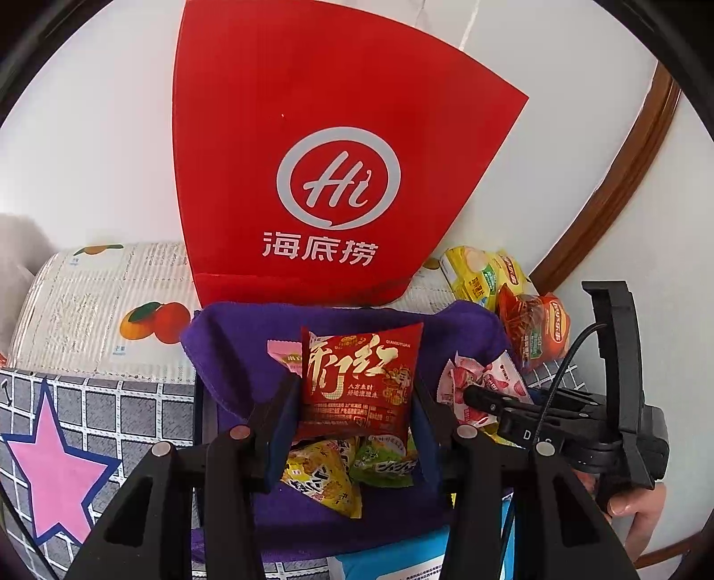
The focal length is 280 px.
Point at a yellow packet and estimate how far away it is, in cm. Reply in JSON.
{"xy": [316, 470], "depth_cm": 14.7}
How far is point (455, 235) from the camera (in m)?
0.415
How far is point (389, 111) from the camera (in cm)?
13.1
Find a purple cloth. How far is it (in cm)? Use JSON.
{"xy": [226, 337], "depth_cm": 22.1}
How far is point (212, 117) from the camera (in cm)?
11.2
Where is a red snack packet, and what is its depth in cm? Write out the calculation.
Position in the image: (358, 379)
Opposite edges: (303, 377), (412, 385)
Size in pixels = sqrt((412 - 303)**2 + (385 - 377)**2) = 109 px
Physical size ~ 4.3 cm
Depth = focal length * physical size / size in pixels = 280 * 4.3 / 109 = 11.0 cm
